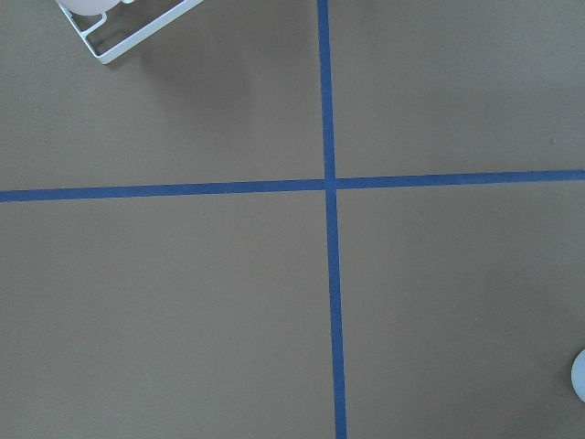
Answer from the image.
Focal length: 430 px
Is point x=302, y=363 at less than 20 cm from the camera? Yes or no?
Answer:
no
